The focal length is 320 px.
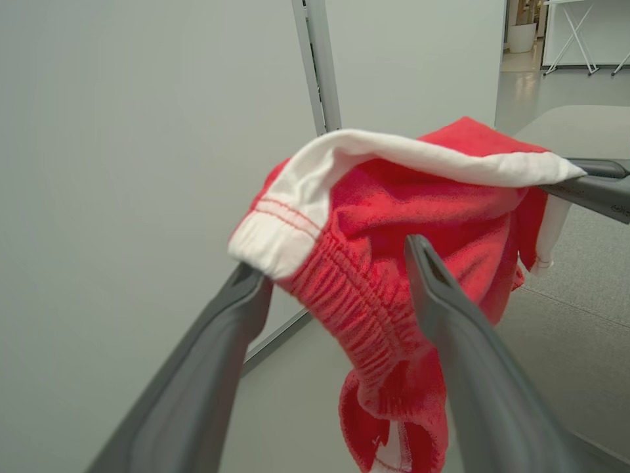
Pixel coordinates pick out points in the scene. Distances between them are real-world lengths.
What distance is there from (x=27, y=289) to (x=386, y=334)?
562 mm

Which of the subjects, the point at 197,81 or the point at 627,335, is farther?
the point at 197,81

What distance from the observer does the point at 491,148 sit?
0.17 meters

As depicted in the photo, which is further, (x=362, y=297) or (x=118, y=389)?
(x=118, y=389)

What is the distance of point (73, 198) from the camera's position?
0.47 meters

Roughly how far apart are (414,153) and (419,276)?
0.05m

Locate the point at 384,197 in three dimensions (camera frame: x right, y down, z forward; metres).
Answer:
(0.027, -0.015, 0.122)

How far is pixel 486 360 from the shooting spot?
0.07 metres

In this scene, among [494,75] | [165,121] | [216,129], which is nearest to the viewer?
[165,121]

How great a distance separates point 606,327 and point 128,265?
721 mm

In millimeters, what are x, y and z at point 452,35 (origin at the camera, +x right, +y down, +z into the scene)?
(447, -655, 985)

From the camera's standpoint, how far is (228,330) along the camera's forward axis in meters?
0.07

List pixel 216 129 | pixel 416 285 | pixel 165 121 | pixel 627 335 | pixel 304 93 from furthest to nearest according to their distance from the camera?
pixel 304 93 > pixel 216 129 > pixel 165 121 > pixel 627 335 > pixel 416 285

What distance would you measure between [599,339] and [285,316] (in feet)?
2.06

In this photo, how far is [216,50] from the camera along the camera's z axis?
537 millimetres

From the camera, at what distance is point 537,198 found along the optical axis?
20.3cm

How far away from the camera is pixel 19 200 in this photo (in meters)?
0.43

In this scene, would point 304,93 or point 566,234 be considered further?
point 304,93

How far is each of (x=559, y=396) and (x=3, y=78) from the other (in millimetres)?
865

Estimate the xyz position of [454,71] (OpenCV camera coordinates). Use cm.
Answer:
(48.1, -57.0, 105.3)

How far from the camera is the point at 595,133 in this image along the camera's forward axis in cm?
82.8

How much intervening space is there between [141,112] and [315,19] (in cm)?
40.4

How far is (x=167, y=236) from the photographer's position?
581 millimetres
